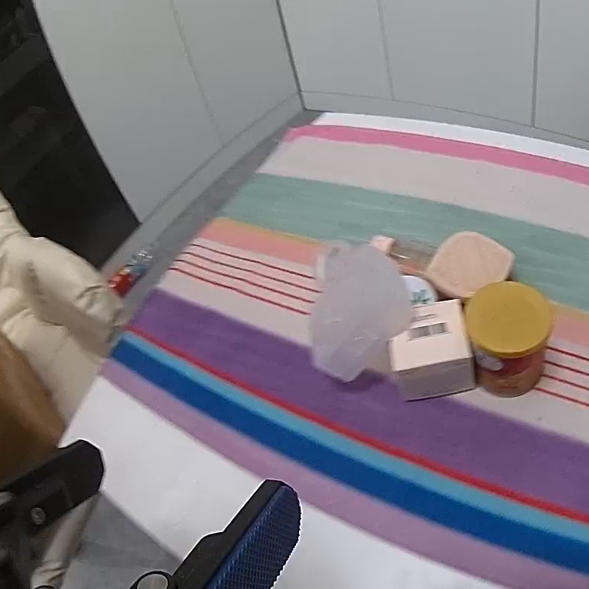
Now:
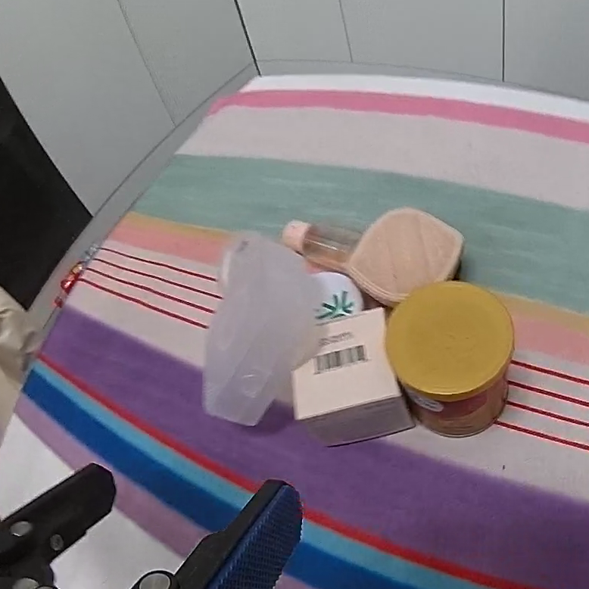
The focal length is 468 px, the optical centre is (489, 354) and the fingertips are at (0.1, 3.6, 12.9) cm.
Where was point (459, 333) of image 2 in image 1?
[516, 314]
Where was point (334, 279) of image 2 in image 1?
[413, 281]
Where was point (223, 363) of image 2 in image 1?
[335, 331]
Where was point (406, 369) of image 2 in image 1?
[479, 336]
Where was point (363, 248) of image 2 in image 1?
[438, 259]
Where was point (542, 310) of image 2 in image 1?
[569, 312]
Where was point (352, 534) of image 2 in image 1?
[422, 463]
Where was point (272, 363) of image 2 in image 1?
[378, 331]
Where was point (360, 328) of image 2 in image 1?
[442, 311]
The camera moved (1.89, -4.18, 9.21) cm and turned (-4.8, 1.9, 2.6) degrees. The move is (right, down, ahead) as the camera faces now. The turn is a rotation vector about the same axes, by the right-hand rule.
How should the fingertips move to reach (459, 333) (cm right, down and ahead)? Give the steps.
Match in image 1: (516, 314)
Lens distortion: small
Corrected for the turn = (516, 314) rotated by (4.8, -1.9, -2.6) degrees = (498, 273)
Disparity in y = 273 - 333 = -60 px
Pixels from centre = 273 - 354 = -81 px
Depth = (focal length × move down - pixels from centre × move ahead) / disparity = (468 × (-4.18) - (-81) × 9.21) / (-60) = (-1956.24 - (-746.01)) / (-60) = -1210.23 / (-60) = 20.2 cm
Right of the camera = (x - centre x) × depth / focal length = (459 - 489) × 20.2 / 468 = -1.3 cm
Down from the camera = (y - centre y) × depth / focal length = (333 - 354) × 20.2 / 468 = -0.9 cm
Offset = (right, down, depth) - fingertips = (-1.3, -0.9, 20.2) - (0.1, 3.6, 12.9) = (-1.4, -4.5, 7.3) cm
Between the fingers? no
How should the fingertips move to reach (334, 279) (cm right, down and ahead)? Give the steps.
Match in image 1: (413, 281)
Lens distortion: too large to triangulate
Depth by eye ≈ 27.6 cm
Right of the camera ≈ -9.6 cm
Down from the camera ≈ -4.6 cm
Offset = (right, down, depth) - fingertips = (-9.6, -4.6, 27.6) - (0.1, 3.6, 12.9) = (-9.7, -8.2, 14.7) cm
Between the fingers? no
